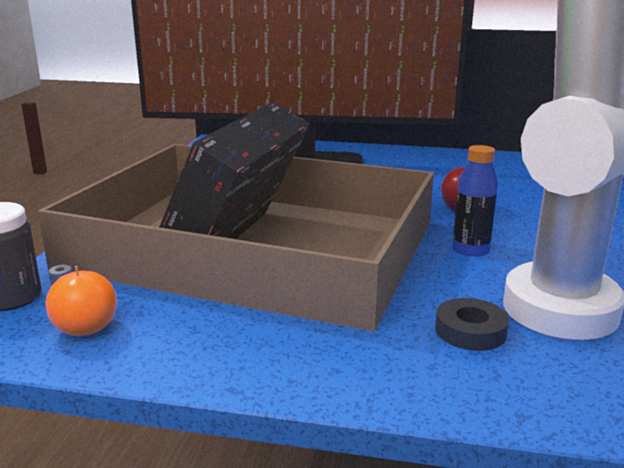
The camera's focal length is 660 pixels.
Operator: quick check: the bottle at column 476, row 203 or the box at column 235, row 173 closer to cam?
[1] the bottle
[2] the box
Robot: [2]
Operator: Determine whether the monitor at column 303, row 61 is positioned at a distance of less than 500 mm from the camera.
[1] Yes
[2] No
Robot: [2]
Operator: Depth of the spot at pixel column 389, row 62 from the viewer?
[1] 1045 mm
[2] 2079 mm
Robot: [1]
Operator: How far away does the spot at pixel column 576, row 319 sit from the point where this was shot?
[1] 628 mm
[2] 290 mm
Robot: [1]
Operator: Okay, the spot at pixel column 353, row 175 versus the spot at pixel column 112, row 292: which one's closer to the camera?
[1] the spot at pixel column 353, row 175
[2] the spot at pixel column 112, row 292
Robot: [2]
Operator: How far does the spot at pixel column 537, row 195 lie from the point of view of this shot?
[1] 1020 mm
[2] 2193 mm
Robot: [1]
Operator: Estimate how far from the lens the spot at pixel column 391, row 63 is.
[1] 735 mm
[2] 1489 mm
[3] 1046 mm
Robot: [3]
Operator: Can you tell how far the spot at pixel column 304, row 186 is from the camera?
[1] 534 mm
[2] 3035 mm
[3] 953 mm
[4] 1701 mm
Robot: [3]
